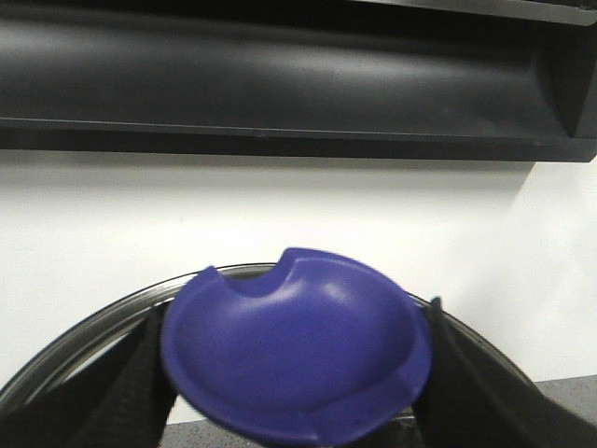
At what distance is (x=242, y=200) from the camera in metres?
0.434

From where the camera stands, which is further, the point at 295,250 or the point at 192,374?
the point at 295,250

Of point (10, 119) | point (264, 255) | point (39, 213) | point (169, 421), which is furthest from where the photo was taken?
point (169, 421)

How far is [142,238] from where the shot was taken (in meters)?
0.421

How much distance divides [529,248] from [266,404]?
1.633 feet

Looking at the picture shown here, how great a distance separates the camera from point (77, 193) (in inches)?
15.66

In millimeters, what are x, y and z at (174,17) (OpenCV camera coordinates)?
(-94, -143, 352)

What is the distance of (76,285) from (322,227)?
23.3 cm

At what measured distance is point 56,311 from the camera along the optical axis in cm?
42.2

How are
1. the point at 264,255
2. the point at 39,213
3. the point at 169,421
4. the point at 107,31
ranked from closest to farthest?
the point at 107,31, the point at 39,213, the point at 264,255, the point at 169,421

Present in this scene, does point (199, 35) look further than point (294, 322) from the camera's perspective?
Yes

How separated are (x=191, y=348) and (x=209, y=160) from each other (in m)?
0.329

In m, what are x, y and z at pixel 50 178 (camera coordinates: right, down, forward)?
(-0.209, -0.022, 0.390)

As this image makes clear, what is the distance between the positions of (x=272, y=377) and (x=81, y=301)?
0.379m

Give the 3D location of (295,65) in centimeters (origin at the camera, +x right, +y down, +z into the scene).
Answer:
(-0.3, -11.4, 37.5)

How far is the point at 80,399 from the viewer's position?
0.071m

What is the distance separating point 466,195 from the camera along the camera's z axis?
0.485 metres

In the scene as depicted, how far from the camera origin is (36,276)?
16.10 inches

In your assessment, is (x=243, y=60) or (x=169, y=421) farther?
(x=169, y=421)

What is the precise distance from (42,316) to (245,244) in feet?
0.633

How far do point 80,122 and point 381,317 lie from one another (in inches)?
11.13

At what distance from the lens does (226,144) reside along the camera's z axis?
350 mm

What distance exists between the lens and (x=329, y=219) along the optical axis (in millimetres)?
459
